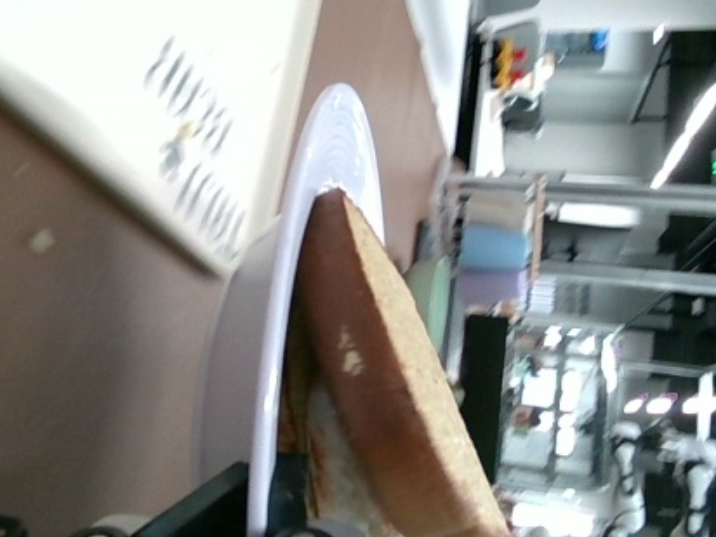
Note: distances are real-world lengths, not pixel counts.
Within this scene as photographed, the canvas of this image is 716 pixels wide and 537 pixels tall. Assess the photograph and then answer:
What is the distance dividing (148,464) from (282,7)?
289mm

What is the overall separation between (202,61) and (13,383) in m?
0.186

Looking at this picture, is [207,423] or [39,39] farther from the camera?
[39,39]

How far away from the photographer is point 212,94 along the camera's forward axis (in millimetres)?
347

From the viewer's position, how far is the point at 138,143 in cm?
28.4

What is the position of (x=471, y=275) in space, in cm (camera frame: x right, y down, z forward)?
(19.2, 1.1, 117.4)

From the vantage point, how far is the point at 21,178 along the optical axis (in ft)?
0.726

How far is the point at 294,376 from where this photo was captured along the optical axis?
17.5cm

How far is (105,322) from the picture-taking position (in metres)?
0.275

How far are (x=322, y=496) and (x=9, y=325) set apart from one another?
126 mm

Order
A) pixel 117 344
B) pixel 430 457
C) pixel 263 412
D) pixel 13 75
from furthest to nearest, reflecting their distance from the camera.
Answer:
pixel 117 344
pixel 13 75
pixel 430 457
pixel 263 412

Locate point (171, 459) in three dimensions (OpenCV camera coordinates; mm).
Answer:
(-96, 98, 340)

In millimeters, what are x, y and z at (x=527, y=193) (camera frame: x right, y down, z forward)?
(285, -127, 1168)

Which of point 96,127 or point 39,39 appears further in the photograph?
point 96,127

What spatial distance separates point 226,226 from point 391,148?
468 mm

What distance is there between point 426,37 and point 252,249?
0.852m

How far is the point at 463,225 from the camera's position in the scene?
46.57 inches

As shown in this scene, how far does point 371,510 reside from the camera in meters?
0.168

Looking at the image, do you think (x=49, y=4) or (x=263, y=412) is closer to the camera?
(x=263, y=412)

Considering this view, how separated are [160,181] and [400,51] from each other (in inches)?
22.43

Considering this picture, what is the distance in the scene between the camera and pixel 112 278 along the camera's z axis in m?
0.277

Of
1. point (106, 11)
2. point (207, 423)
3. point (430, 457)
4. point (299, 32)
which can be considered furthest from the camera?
point (299, 32)

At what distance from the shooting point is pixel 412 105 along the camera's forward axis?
0.918 meters
